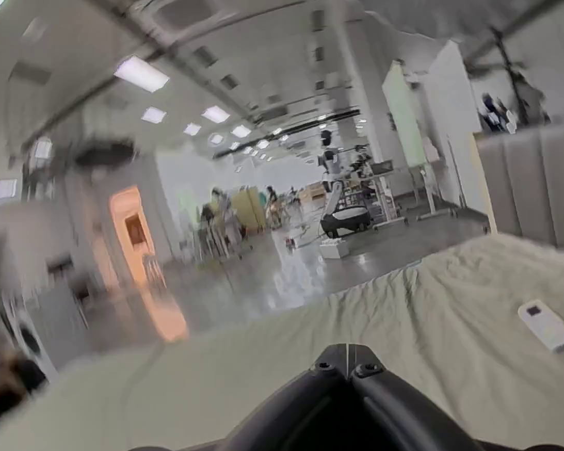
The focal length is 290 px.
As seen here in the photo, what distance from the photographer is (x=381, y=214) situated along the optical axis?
395.1cm

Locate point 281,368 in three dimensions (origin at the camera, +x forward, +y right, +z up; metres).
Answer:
(0.639, -0.013, -0.333)

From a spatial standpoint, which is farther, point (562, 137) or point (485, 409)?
point (562, 137)

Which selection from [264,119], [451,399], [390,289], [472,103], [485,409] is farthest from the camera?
[264,119]

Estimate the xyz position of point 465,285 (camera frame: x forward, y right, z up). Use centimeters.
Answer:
(55.4, 40.2, -13.8)

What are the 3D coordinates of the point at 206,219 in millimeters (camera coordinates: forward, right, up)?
(6301, -1656, 136)

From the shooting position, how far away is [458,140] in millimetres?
2598

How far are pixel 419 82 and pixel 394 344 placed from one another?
340.2 cm

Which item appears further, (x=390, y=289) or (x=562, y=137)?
(x=390, y=289)

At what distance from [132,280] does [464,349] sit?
7592mm

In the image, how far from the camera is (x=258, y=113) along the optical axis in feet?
20.024

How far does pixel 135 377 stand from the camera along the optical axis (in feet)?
3.270

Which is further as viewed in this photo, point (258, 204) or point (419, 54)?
point (258, 204)

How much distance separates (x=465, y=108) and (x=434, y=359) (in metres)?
2.502

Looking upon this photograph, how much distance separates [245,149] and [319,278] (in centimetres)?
436.6

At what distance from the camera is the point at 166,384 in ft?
2.723

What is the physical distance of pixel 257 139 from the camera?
622.5 cm

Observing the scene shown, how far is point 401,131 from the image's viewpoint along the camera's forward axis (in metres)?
3.845

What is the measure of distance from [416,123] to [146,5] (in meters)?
3.475

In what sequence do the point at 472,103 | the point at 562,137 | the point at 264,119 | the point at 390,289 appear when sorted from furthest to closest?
the point at 264,119, the point at 472,103, the point at 390,289, the point at 562,137

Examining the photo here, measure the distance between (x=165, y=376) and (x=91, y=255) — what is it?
6912 millimetres

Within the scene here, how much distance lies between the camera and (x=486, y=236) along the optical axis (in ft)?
2.295

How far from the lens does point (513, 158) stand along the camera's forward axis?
634 millimetres
